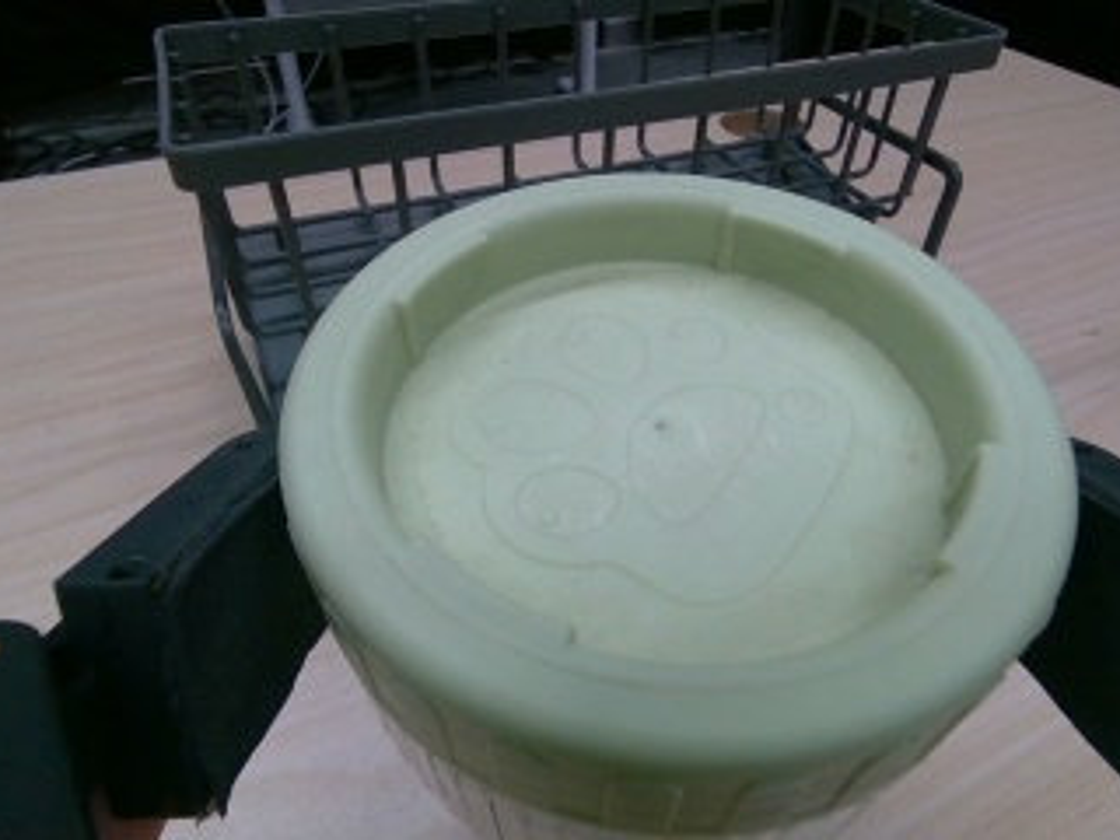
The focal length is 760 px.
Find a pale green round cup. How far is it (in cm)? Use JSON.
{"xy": [680, 463], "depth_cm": 8.1}
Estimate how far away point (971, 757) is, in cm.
16.8
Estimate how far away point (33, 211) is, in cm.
34.4
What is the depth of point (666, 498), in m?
0.078
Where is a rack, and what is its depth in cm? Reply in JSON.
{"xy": [463, 117], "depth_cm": 16.4}
